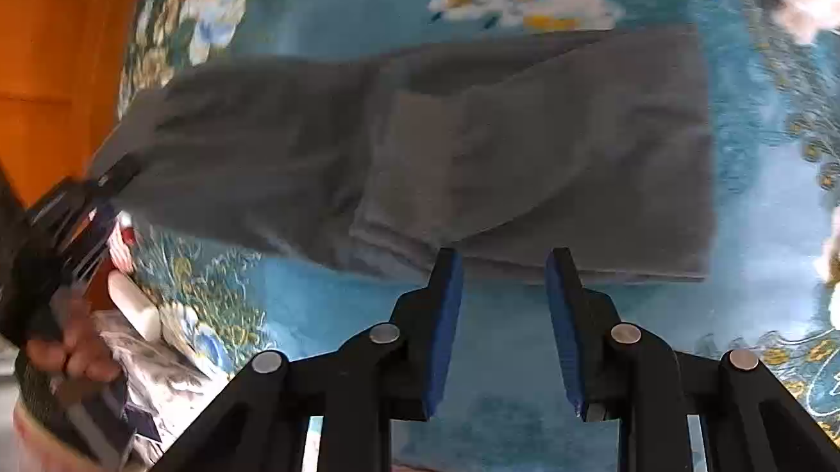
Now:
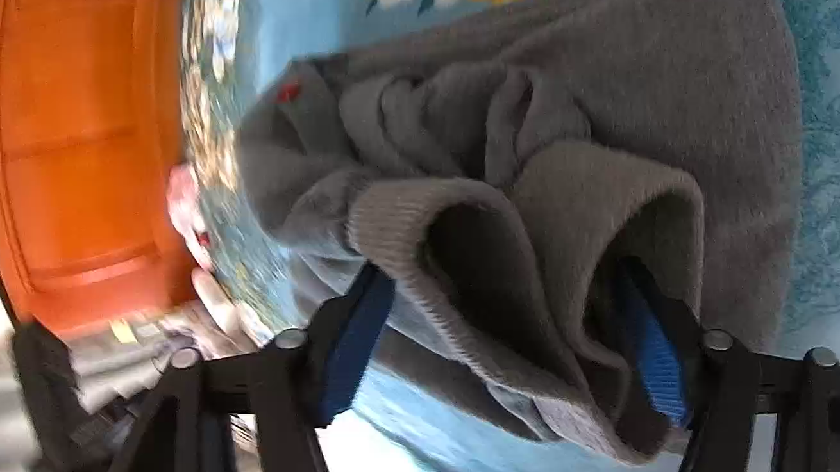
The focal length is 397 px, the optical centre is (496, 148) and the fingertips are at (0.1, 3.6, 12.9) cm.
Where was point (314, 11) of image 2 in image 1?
[366, 13]
